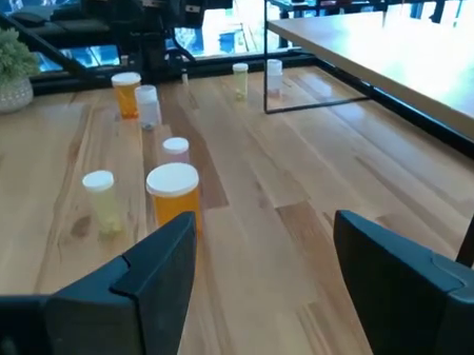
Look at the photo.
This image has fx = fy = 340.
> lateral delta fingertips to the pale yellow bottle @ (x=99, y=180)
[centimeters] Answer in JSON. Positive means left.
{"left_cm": 13.4}
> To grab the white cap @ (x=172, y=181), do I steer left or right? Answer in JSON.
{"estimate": "left"}
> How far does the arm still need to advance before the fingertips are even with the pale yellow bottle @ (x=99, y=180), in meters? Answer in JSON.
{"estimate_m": 0.184}
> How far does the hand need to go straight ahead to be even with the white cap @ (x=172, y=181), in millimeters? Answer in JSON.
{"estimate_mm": 172}
